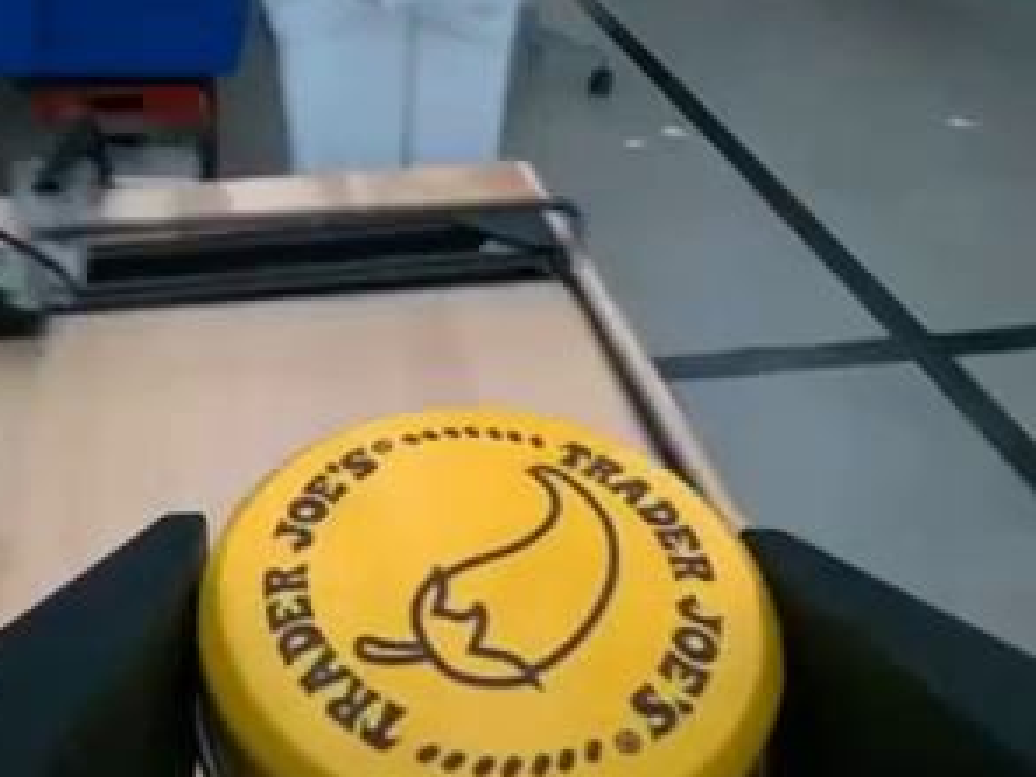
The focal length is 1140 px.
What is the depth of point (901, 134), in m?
2.622
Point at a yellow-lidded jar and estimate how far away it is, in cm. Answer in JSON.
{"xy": [491, 659], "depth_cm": 8.6}
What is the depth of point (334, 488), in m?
0.101
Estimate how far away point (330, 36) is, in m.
1.810
